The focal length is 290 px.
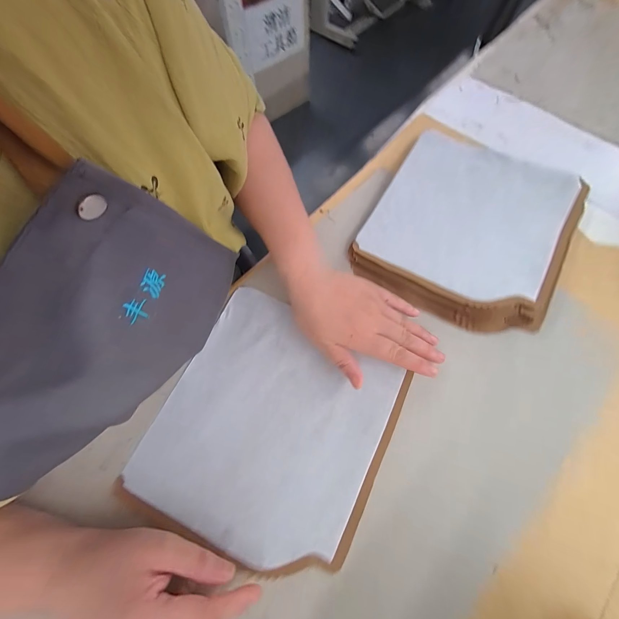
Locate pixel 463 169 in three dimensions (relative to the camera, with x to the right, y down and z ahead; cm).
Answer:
(21.0, -19.1, 39.1)

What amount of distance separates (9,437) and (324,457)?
0.756 ft

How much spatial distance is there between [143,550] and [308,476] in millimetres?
138

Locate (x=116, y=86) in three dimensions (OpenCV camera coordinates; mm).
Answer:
(-92, -107, 137)

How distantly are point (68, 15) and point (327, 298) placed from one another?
227 millimetres

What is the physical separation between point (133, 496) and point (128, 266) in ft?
0.735

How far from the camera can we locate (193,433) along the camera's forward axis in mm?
287

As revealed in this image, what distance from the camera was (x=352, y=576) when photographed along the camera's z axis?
0.246 m

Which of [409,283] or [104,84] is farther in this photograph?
[409,283]

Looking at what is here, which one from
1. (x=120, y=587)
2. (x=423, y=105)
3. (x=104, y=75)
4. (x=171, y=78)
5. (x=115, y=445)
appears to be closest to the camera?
(x=104, y=75)

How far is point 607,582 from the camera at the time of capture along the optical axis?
0.243 m

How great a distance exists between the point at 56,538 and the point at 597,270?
61.2 cm

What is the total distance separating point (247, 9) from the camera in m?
1.049

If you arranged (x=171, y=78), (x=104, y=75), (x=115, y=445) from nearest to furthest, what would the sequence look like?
(x=104, y=75), (x=171, y=78), (x=115, y=445)

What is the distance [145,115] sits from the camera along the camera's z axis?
0.151 m

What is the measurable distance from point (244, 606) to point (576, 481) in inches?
12.62

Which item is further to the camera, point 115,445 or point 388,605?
point 115,445

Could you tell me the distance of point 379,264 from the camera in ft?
1.118

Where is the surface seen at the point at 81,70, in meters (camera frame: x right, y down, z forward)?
(-0.100, -0.105, 0.126)

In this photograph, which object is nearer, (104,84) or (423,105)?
(104,84)

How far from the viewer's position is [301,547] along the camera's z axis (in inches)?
9.93

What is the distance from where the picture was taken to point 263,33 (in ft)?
3.696

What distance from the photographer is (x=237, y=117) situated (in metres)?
0.232
